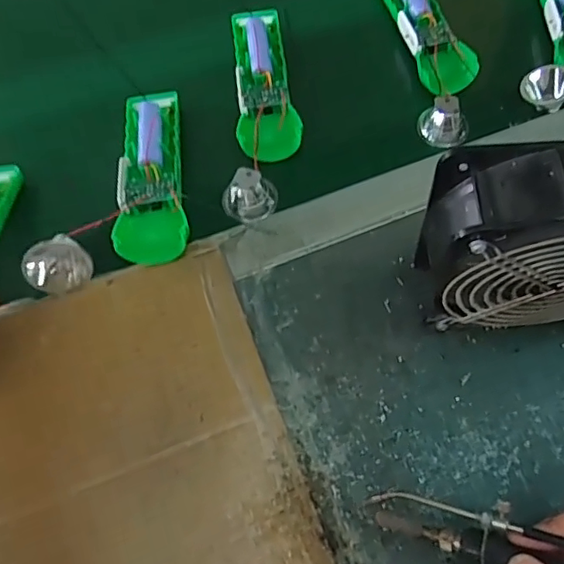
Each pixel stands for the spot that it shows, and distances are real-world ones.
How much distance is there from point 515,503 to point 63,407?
0.30 meters

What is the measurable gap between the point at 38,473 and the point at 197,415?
0.10 m

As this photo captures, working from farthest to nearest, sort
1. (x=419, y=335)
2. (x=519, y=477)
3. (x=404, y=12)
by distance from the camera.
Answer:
(x=404, y=12) → (x=419, y=335) → (x=519, y=477)

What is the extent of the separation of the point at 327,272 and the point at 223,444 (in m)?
0.14

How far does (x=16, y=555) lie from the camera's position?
0.35 meters

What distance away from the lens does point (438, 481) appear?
34.4 centimetres

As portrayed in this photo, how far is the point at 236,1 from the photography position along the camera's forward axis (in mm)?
573

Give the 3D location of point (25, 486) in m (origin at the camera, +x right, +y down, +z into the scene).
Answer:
(-0.153, 0.125, 0.365)

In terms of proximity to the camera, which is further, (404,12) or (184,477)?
(404,12)

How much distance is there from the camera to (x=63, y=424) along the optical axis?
380 millimetres

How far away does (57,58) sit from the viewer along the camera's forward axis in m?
0.65

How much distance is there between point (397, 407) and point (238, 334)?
0.397 feet

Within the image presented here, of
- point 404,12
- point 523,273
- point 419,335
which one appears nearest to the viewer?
point 523,273

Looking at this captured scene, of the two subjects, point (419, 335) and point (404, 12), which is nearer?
point (419, 335)

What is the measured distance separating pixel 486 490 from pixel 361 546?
0.281 ft

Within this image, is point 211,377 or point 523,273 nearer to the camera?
point 523,273

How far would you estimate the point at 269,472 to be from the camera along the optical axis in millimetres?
356

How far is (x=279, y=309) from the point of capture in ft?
1.33

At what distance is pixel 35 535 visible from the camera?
355 mm

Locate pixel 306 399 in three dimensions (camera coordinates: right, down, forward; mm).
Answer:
(18, 79, 377)

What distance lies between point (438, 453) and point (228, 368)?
152 mm

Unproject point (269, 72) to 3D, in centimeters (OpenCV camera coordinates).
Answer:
(-0.8, -17.2, 45.7)

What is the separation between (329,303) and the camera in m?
0.41
